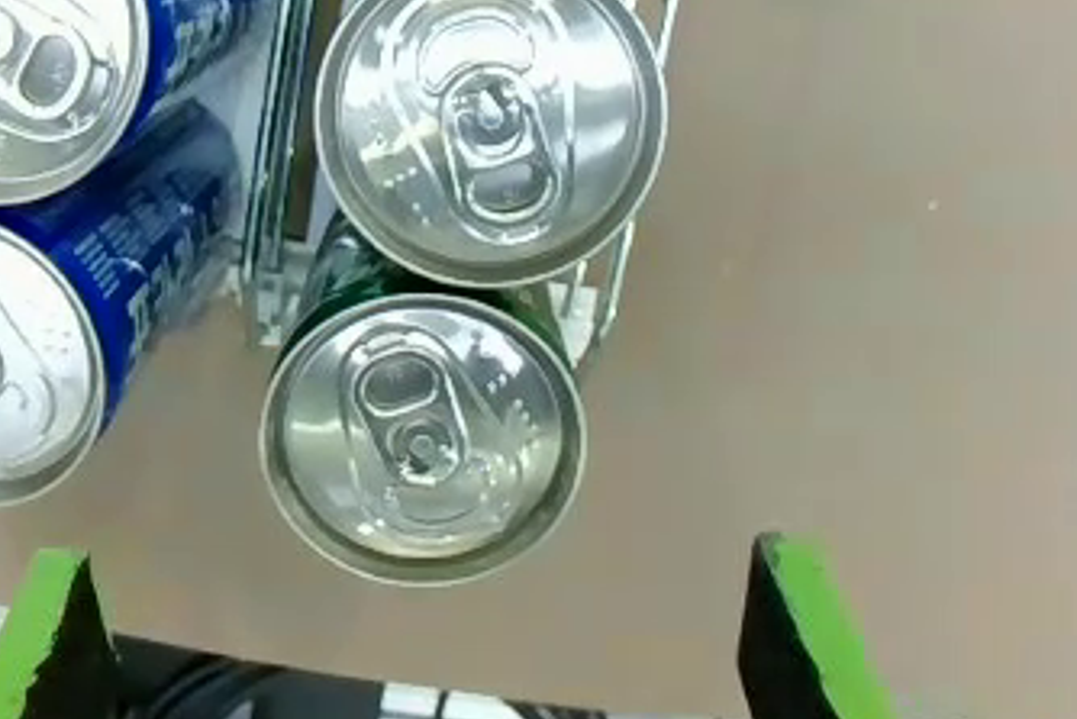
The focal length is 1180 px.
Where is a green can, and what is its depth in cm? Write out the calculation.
Position in the image: (427, 420)
Edge pixels: (274, 368), (577, 478)
Apparent size = √((577 − 274)² + (478 − 368)²) = 322 px
Actual size ≈ 5.1 cm
Distance from the camera = focal length × actual size / apparent size = 1180 × 5.1 / 322 = 18.7 cm
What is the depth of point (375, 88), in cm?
17.0
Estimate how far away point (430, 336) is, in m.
0.178
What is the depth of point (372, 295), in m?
0.179
